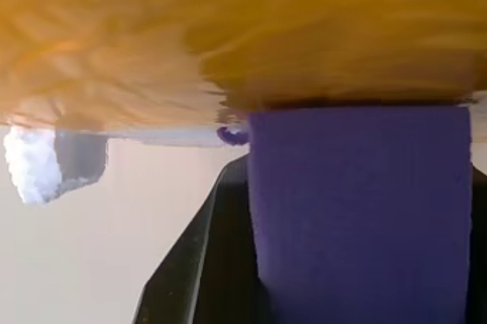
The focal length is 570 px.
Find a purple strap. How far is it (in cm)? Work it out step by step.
Pixel: (362, 190)
Endpoints: (260, 274), (467, 274)
Apparent size = 467 - 260 = 207 px
Actual size ≈ 2.3 cm
Distance from the camera = focal length · actual size / apparent size = 570 · 2.3 / 207 = 6.3 cm
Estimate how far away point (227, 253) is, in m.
0.07
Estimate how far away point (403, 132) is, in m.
0.06
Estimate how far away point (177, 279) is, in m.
0.07
